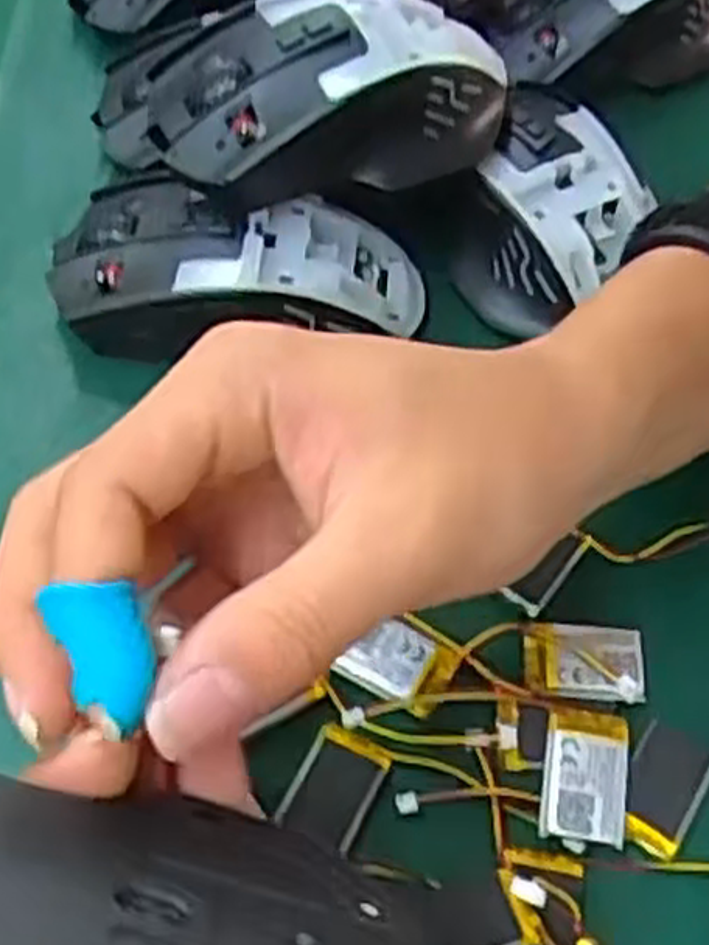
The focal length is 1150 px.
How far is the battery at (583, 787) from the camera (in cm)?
28.7
